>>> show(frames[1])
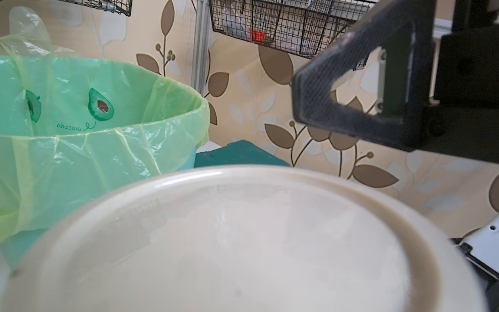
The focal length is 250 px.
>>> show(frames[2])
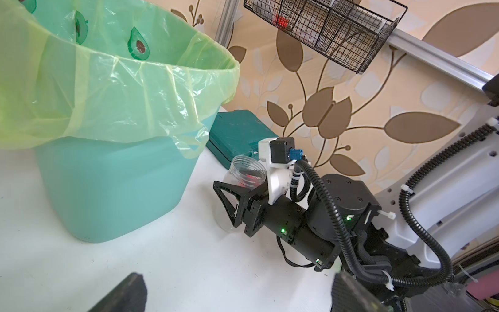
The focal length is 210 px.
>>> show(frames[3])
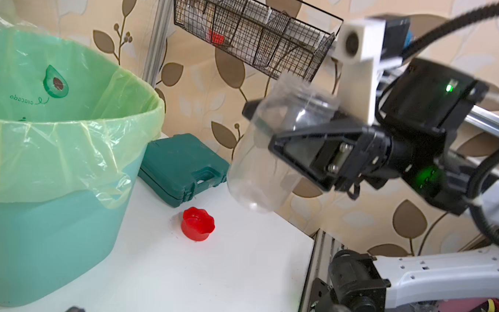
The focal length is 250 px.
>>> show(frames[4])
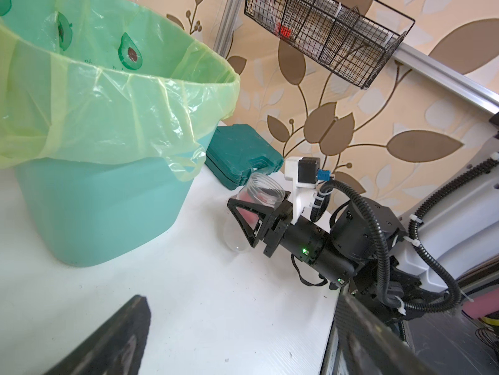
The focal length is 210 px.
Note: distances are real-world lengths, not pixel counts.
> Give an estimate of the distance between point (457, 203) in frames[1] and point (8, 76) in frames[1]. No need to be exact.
~858 mm
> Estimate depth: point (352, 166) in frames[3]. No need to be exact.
~261 mm
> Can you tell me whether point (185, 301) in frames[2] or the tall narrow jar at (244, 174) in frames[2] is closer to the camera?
Point (185, 301) in frames[2]
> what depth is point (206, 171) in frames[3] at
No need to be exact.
~646 mm
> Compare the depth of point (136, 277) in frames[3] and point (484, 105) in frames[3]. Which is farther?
Point (484, 105) in frames[3]
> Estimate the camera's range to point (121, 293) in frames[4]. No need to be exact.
~274 mm
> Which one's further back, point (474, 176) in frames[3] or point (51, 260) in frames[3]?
Point (474, 176) in frames[3]
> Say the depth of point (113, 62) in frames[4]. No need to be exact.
~297 mm
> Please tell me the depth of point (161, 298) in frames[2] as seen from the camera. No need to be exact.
~266 mm
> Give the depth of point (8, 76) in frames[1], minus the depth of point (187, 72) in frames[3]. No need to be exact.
-546 mm
